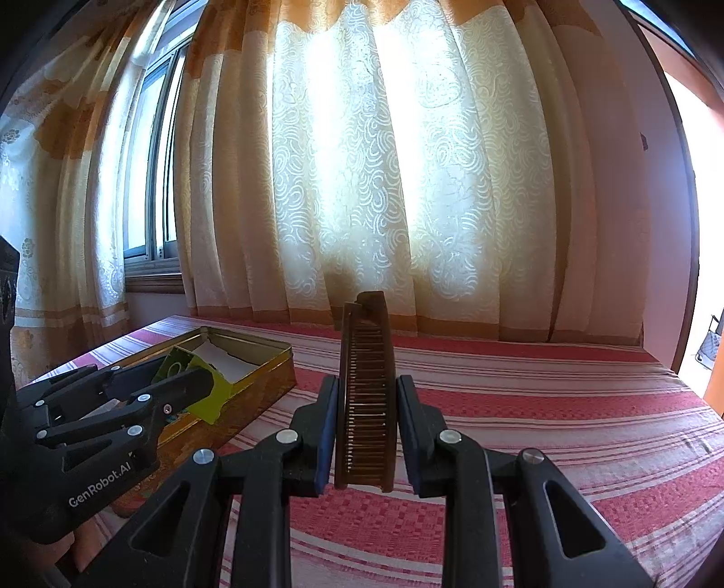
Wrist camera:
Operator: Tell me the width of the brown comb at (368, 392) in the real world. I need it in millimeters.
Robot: approx. 23 millimeters
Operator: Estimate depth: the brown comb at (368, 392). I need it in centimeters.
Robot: approx. 11.3 centimeters
